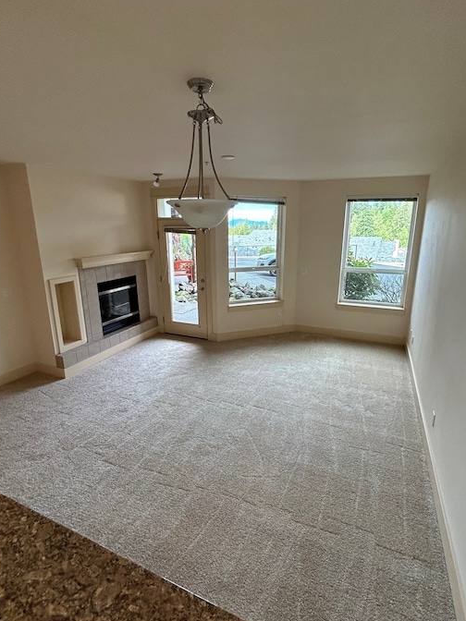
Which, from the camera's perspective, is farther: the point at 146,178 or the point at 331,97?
the point at 146,178

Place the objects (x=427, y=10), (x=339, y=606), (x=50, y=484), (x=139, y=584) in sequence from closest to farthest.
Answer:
(x=139, y=584), (x=427, y=10), (x=339, y=606), (x=50, y=484)

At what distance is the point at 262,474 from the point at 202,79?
2460 mm

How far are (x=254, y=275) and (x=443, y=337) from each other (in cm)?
306

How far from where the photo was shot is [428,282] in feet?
11.0

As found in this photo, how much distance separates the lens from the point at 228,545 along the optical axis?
1859 mm

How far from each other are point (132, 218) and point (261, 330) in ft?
8.56

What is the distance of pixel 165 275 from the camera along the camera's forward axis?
206 inches

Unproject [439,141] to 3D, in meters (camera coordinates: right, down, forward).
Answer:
(1.60, -1.30, 2.49)

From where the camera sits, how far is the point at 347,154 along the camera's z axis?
294 centimetres

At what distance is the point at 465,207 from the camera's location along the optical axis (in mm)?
2220

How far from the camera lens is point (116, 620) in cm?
68

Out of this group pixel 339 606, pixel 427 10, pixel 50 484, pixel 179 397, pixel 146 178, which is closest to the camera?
pixel 427 10

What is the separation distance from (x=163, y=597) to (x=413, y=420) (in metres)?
2.97

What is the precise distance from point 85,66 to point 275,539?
2563 mm

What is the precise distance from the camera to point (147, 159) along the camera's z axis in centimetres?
323

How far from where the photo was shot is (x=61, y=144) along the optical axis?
104 inches

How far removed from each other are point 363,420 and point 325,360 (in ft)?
4.42

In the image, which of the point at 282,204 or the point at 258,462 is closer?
the point at 258,462

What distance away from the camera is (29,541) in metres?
0.82

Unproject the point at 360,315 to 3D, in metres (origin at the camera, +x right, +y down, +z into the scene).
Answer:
(1.96, 0.08, 4.97)

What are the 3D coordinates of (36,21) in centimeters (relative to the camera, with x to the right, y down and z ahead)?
(-64, -94, 107)

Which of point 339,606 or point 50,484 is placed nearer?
point 339,606
